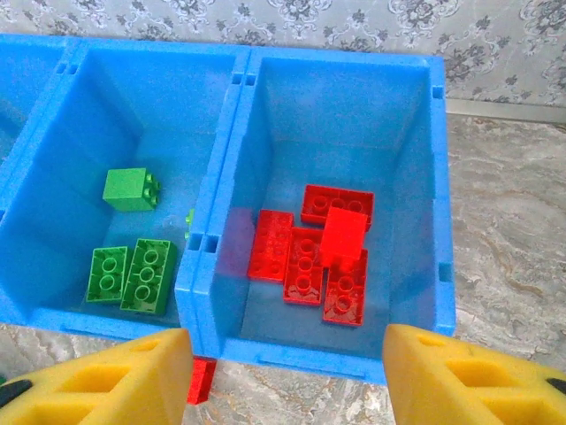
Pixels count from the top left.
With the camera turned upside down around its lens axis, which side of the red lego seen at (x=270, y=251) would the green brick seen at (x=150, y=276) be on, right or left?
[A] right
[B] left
A
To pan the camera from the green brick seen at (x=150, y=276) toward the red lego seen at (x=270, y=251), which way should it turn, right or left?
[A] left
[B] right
B
